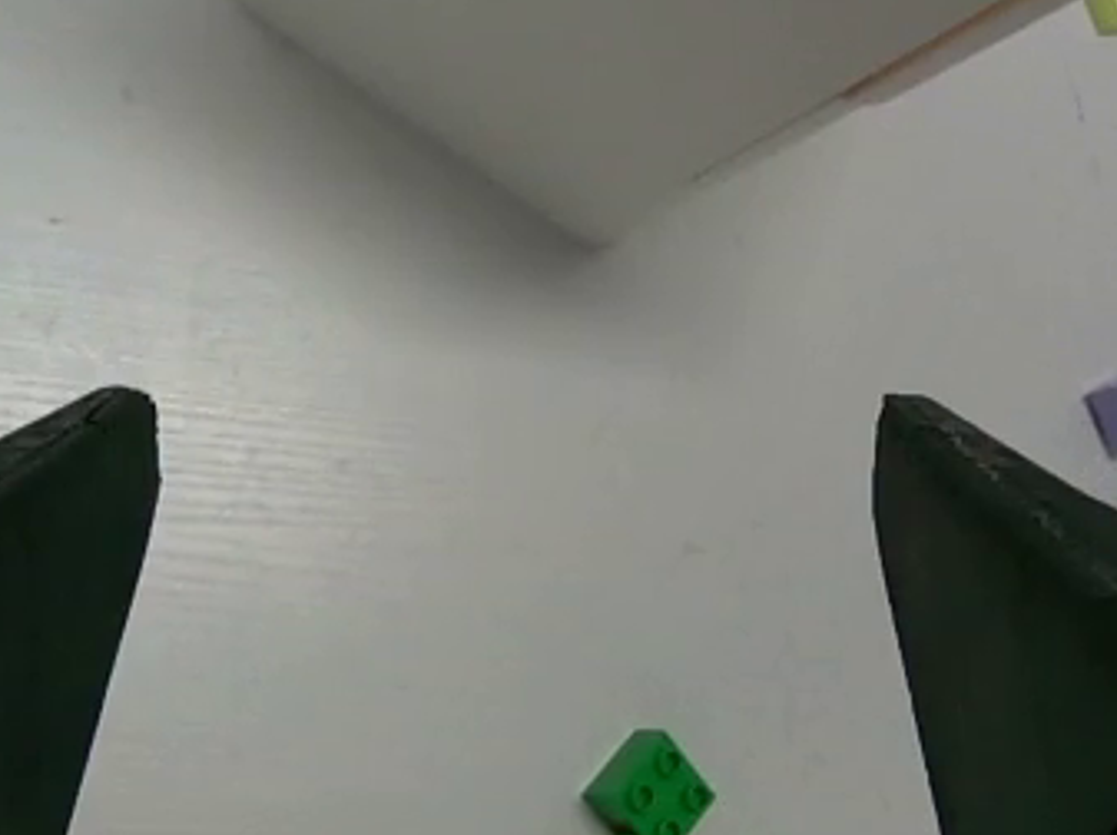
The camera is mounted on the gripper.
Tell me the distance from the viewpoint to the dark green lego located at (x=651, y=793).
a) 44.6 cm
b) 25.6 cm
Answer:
a)
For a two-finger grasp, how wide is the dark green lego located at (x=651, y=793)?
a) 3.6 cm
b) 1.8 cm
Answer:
a)
